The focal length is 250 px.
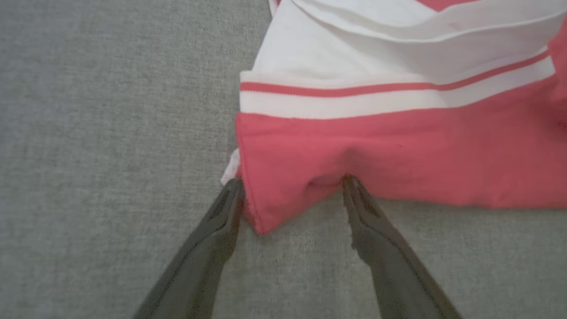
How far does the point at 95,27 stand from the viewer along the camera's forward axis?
0.11m

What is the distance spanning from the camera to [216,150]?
103 mm

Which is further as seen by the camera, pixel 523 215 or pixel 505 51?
pixel 523 215

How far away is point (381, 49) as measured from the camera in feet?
0.39

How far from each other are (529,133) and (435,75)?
7.3 centimetres

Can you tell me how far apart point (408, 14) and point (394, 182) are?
85mm

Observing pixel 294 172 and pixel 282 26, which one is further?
pixel 282 26

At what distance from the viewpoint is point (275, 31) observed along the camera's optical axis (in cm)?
11.9

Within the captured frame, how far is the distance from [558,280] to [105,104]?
0.814ft

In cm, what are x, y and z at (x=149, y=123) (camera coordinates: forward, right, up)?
(10.0, -5.2, 1.4)

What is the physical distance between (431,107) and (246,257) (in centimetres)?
10.2

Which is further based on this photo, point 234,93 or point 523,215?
point 523,215

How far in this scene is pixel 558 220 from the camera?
14.0 centimetres

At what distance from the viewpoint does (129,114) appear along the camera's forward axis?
99 mm

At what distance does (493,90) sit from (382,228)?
0.352 feet

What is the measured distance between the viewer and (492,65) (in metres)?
0.12

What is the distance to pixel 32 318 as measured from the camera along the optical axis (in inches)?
3.04

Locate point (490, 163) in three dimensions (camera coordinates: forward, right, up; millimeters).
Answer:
(126, 108, -2)

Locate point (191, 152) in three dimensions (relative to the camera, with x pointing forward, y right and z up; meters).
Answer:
(0.101, -0.036, 0.003)

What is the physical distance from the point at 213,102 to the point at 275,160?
3.8 centimetres

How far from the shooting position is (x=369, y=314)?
0.336 feet
